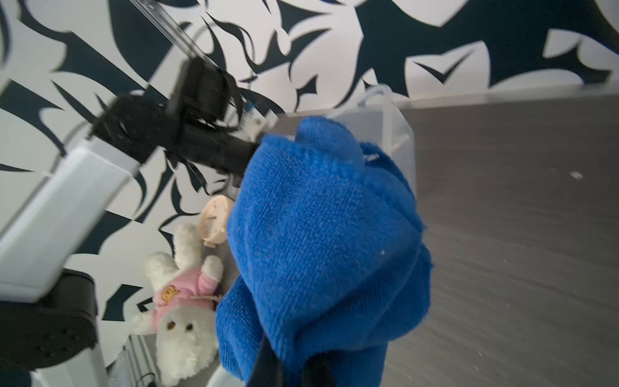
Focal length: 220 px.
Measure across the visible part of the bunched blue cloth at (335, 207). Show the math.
Actual size ≈ 7.7 cm
Edge pixels: (318, 353), (345, 127)
Size in the image = √((345 − 318)² + (353 − 127)²) = 228 px
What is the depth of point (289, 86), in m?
0.591
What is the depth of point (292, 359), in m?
0.061
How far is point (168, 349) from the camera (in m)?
0.390
